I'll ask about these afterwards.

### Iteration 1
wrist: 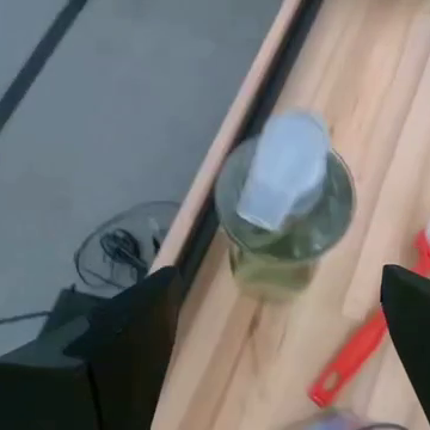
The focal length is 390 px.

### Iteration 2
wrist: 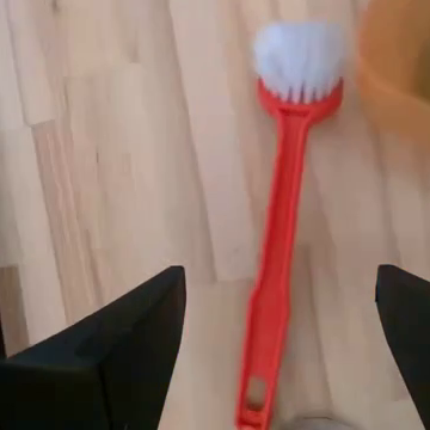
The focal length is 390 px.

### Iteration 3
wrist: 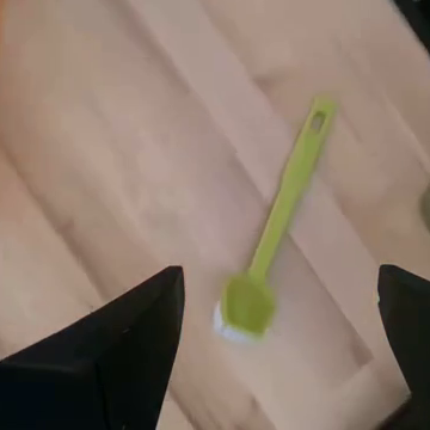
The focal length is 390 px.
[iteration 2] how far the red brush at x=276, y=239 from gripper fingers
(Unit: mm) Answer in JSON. {"value_mm": 71}
